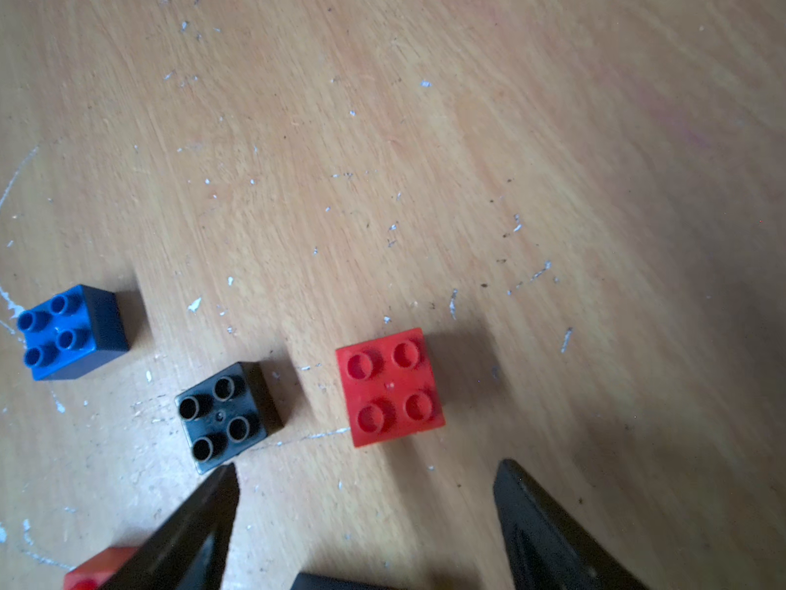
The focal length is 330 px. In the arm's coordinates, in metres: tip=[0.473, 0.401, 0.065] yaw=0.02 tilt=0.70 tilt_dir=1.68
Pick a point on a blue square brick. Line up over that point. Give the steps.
Blue square brick: pixel (74, 335)
Where the gripper would land: (367, 447)
Error right in the image ≈ -0.125 m
Error up in the image ≈ 0.043 m
Image right, in the arm's axes = (cos(yaw), sin(yaw)) = (cos(0.02), sin(0.02)) = (1.000, 0.020)
Image up, in the arm's axes = (-sin(yaw), cos(yaw)) = (-0.020, 1.000)
Move = error right × image right + error up × image up = -0.125 × (1.000, 0.020) + 0.043 × (-0.020, 1.000) = (-0.126, 0.040) m
New position = tip + move = (0.473, 0.401) + (-0.126, 0.040) = (0.347, 0.441) m
Distance to move = √((-0.126)² + 0.040²) = 0.132 m
Lined up to begin with (within 0.02 m)? 0.132 ≥ 0.02, so no
